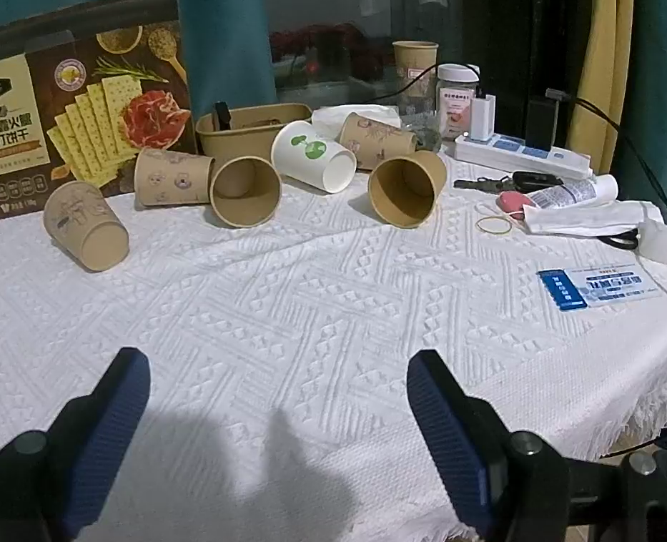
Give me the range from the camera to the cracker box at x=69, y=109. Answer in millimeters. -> 444 mm.
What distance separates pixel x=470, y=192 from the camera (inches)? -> 19.5 in.
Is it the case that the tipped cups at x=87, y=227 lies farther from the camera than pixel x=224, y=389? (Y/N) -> Y.
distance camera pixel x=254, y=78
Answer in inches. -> 24.1 in.
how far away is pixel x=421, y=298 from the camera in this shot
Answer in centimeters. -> 34.5 cm.
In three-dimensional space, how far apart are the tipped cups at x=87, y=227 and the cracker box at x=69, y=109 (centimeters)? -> 21.1 cm.
